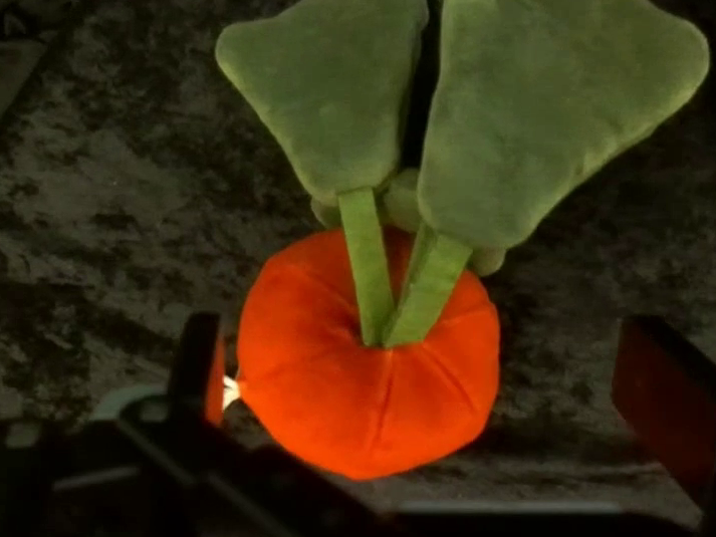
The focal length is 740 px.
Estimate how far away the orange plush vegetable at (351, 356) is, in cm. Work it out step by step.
Physical size ~ 7.4 cm
Edges: (240, 320), (493, 402)
Size in pixels = sqrt((493 - 240)**2 + (402 - 320)**2) = 266 px
Distance = focal length * physical size / size in pixels = 740 * 7.4 / 266 = 20.6 cm
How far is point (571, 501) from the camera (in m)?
0.27
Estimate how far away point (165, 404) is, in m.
0.12
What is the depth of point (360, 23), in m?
0.21
